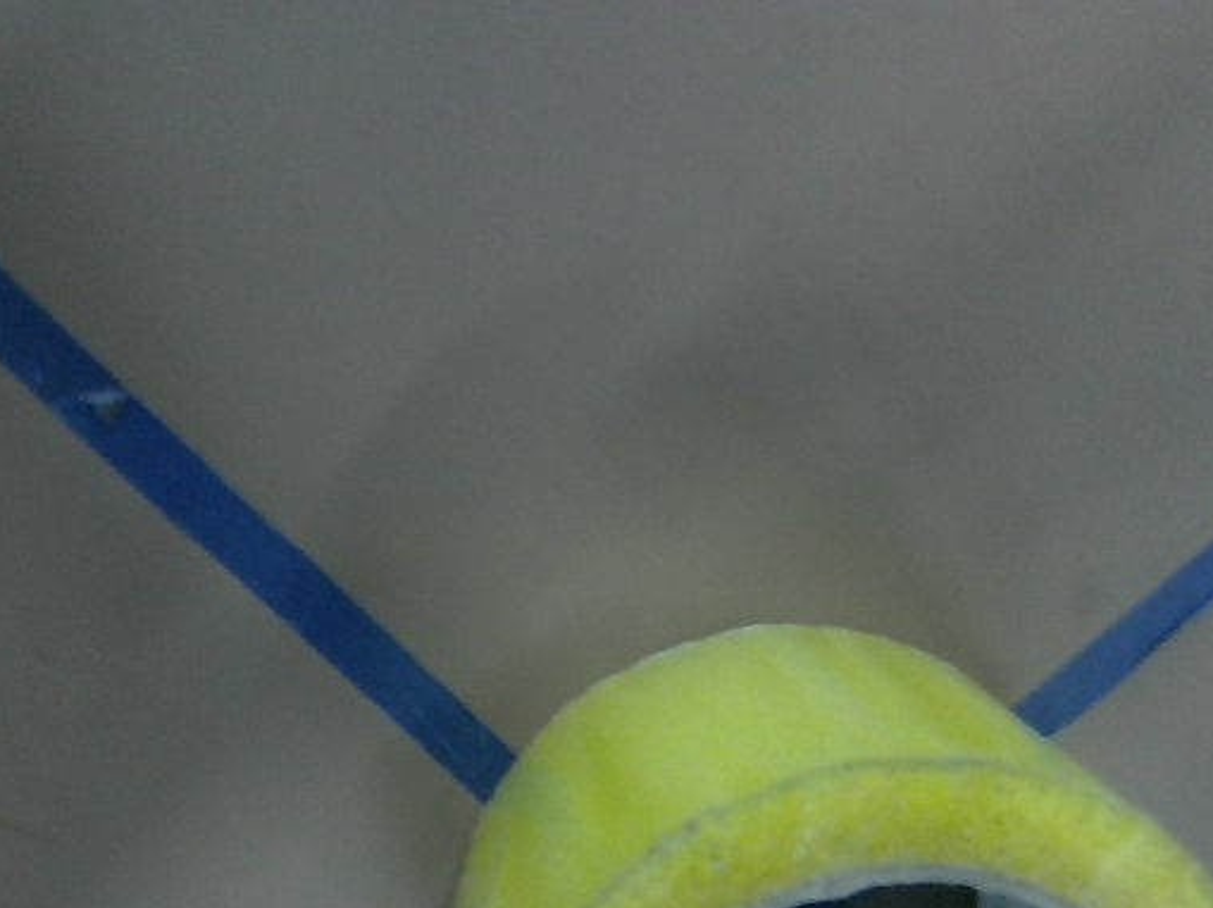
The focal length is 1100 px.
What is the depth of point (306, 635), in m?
0.173
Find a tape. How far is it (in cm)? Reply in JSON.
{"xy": [756, 773], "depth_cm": 14.3}
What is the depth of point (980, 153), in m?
0.163
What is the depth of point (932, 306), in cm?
16.8
